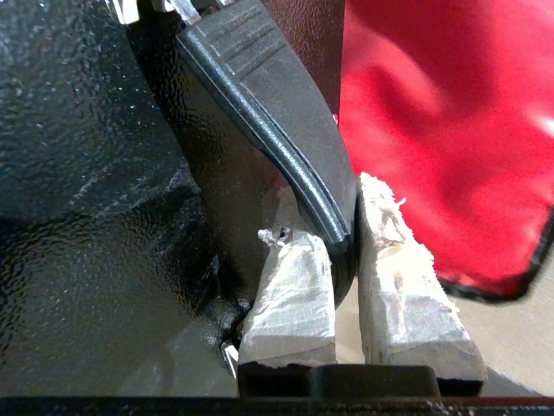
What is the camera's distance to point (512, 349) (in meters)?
0.334

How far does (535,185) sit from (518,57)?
0.083 meters

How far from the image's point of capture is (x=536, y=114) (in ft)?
0.623

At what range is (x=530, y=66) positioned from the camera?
6.98 inches

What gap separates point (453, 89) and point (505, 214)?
0.319ft

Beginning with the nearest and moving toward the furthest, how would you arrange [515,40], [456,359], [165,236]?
1. [456,359]
2. [165,236]
3. [515,40]

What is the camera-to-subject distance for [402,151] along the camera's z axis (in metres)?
0.223

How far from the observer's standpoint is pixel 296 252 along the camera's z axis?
3.53 inches

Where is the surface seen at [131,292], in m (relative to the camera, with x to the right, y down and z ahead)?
(-0.041, 0.024, 0.109)

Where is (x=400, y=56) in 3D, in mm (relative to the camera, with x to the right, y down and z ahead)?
(64, -78, 188)

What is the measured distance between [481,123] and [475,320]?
0.711 ft

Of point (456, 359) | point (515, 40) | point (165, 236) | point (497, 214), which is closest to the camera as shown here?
point (456, 359)

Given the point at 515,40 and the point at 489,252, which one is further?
the point at 489,252

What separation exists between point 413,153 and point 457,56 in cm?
6.0

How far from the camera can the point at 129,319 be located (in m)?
0.112

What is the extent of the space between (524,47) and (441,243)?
5.35 inches

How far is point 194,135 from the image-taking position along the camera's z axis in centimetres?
10.9

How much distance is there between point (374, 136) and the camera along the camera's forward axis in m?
0.219

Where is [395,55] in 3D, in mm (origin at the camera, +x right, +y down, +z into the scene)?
(61, -79, 188)

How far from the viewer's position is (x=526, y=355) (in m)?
0.330

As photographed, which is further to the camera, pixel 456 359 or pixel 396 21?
pixel 396 21
